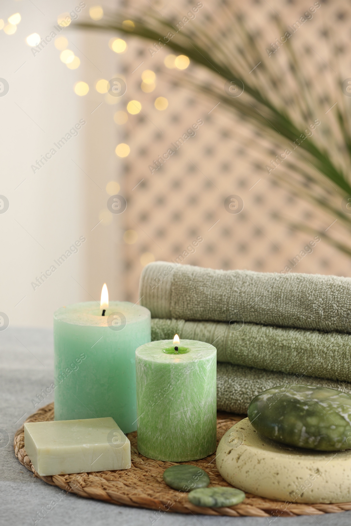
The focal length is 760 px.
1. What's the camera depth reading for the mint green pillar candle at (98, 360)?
58.5 centimetres
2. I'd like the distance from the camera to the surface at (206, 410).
55.3 centimetres
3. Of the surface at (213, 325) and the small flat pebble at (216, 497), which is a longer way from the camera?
the surface at (213, 325)
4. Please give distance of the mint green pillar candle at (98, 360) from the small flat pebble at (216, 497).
15.5 centimetres
